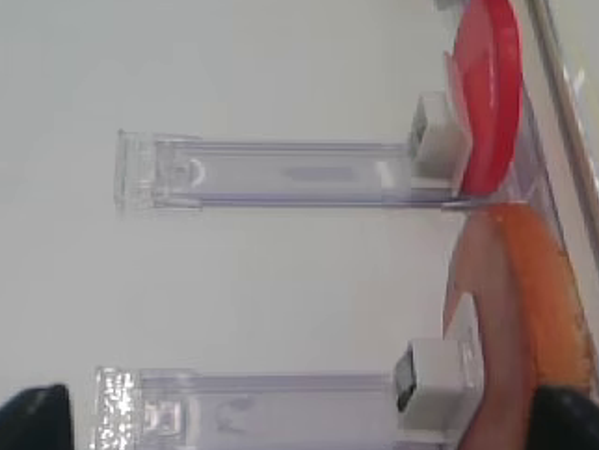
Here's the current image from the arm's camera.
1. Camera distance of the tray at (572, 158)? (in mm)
Around 417 mm
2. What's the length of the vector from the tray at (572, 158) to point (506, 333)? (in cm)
Around 17.1 cm
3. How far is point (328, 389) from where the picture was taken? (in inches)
Around 13.5 in
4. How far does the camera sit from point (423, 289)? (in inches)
Around 14.7 in
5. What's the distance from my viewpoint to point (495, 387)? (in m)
Around 0.279 m
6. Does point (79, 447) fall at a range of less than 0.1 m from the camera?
No
